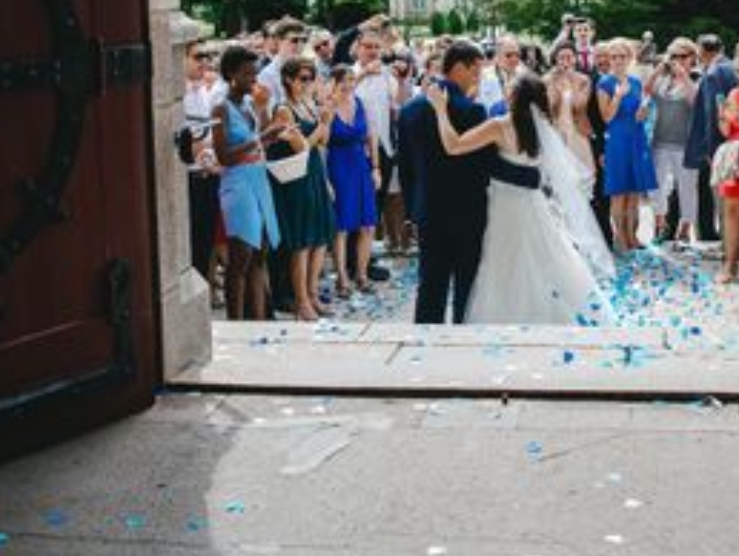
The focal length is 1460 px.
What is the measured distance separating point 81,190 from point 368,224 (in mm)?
5825

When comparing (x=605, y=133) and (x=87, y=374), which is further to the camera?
(x=605, y=133)

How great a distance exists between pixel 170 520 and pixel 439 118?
12.9 ft

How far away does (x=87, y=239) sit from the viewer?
5.41 meters

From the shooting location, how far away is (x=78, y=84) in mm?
5219

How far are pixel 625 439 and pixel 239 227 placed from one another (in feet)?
14.1

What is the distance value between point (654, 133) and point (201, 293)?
22.9ft

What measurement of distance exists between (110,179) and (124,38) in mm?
519

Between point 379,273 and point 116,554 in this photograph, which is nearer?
point 116,554

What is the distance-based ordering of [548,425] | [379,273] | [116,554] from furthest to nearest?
[379,273], [548,425], [116,554]

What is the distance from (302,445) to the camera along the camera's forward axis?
5.27m

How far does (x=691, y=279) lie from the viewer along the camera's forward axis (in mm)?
10984

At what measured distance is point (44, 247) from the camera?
5.22 m

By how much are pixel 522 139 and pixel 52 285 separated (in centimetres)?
351

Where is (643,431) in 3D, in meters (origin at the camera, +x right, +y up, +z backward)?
(0.98, -0.55, -5.27)

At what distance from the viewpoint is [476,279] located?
8.42 m

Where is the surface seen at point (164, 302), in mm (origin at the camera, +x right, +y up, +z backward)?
(-807, -89, -5992)

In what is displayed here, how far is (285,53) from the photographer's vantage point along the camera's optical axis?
36.9 feet

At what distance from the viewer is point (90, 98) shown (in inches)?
208

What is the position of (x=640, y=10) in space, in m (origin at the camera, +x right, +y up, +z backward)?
(6.14, 6.06, -32.52)

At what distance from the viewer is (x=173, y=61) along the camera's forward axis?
605 centimetres

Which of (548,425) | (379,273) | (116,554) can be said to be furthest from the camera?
(379,273)
